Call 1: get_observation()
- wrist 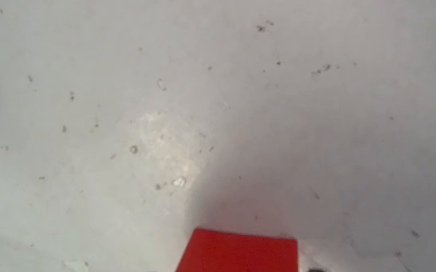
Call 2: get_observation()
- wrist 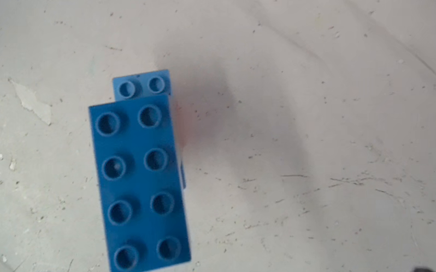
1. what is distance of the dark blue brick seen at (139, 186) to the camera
~15.0cm
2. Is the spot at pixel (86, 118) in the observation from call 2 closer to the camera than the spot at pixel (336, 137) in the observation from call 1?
No
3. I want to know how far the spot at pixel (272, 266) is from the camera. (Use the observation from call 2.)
~27.6cm
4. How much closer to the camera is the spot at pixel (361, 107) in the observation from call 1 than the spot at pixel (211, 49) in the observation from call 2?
16.4cm
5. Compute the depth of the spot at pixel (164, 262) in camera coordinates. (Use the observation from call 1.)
~12.6cm
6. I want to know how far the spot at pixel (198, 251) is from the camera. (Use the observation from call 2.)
~27.1cm
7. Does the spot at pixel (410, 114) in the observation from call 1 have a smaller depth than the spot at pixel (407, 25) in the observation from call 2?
Yes
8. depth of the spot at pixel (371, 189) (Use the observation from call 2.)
~27.9cm
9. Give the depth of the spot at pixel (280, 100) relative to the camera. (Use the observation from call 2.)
~27.0cm
